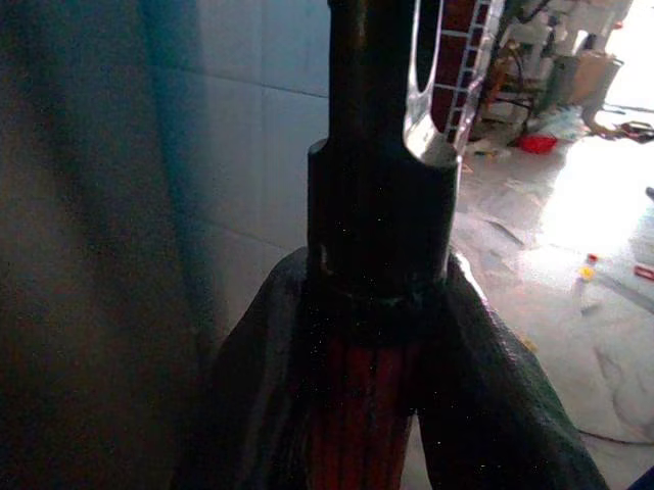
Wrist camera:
[request] Could you work out the distance between the surface at (404, 193) and the surface at (365, 365), in mm? Number only.
[reply] 30
[request] Which is closer to where the photo was taken from, the surface at (365, 365) or the surface at (247, 104)?
[reply] surface at (365, 365)
[request] How far away does the surface at (422, 243) sit from the point where this was shot, in mm? Number only.
[reply] 62
[request] Please report the distance between the lens and the surface at (340, 310). In mm, please. Number only.
[reply] 67
[request] Would you say the surface at (430, 231) lies more than 100 mm from where the camera is? True or false?
[reply] False
[request] Say the depth of the surface at (404, 193). In mm, please. Number only.
[reply] 58
[request] Please report the distance between the lens and the surface at (403, 264). In mm, please. Number only.
[reply] 63
